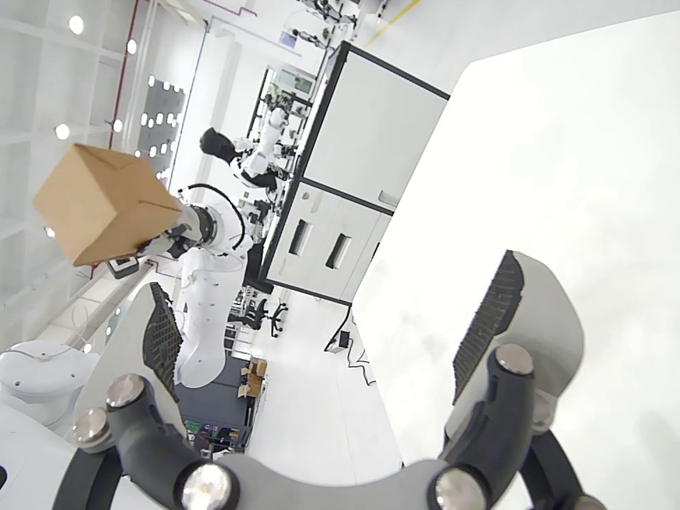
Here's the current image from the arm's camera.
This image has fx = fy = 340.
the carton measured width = 10.7cm
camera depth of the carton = 28.4cm
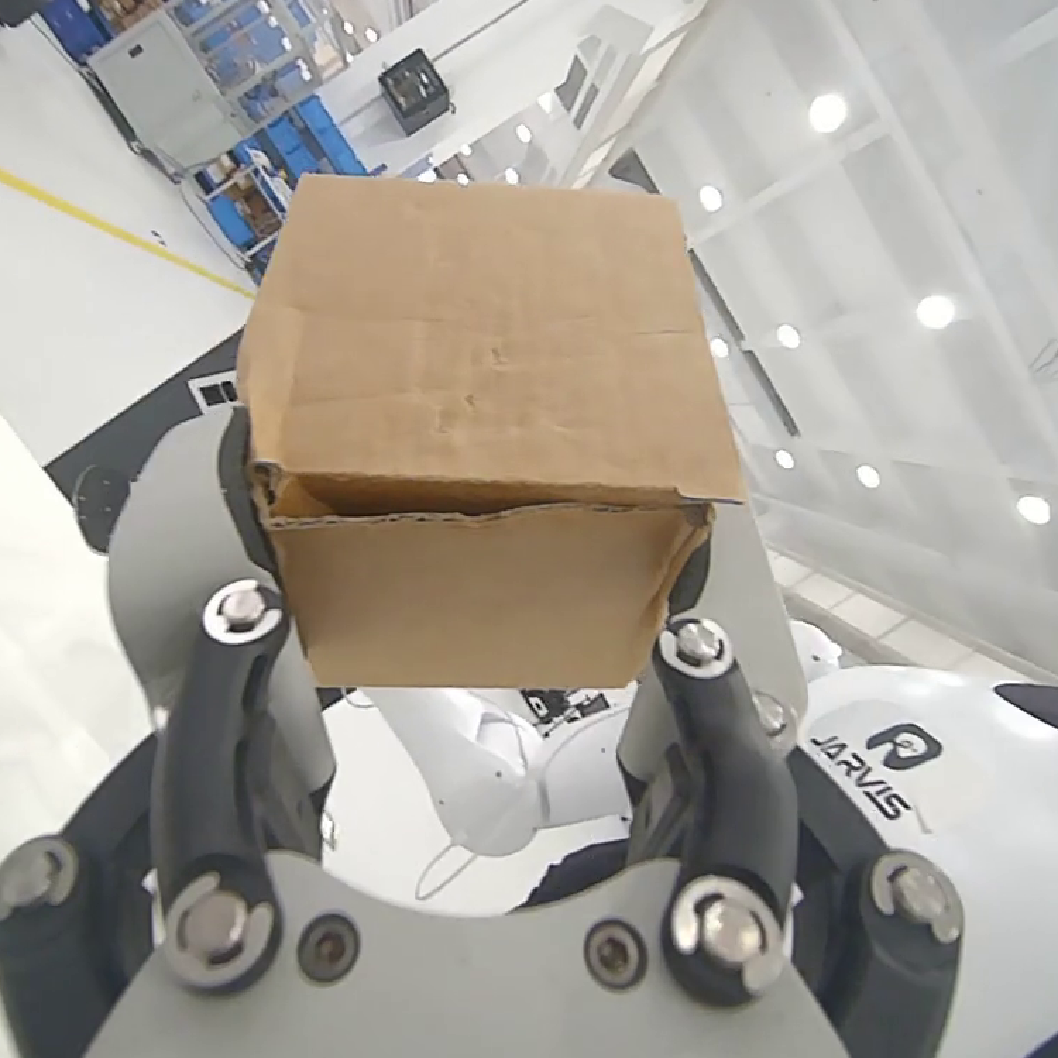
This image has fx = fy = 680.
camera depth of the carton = 10.6cm
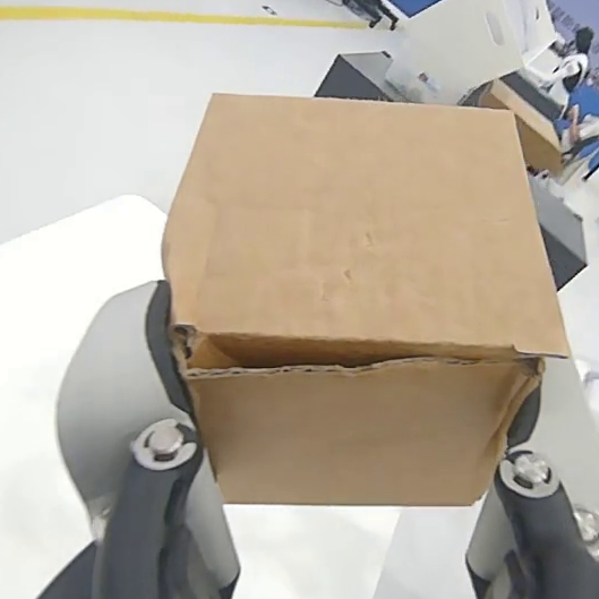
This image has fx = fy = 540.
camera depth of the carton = 10.5cm
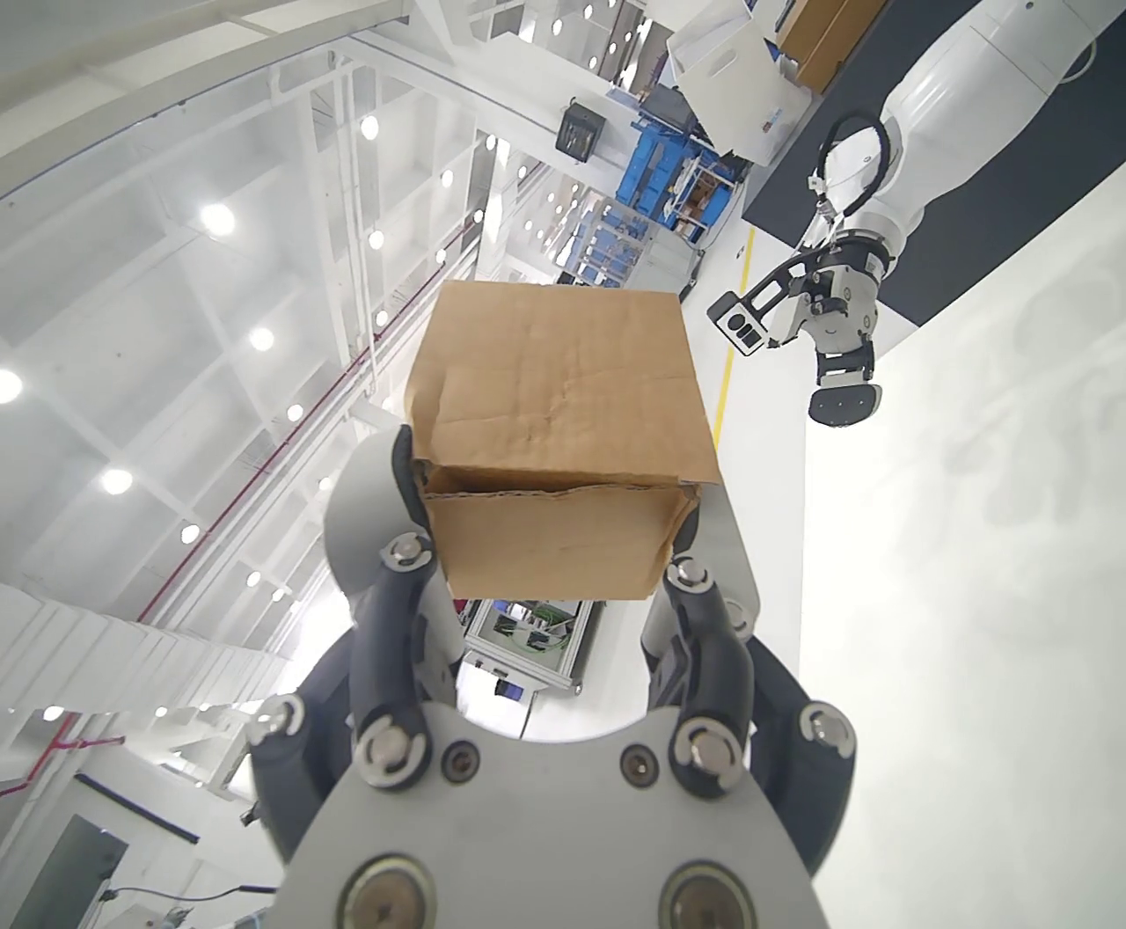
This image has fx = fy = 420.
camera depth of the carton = 10.8cm
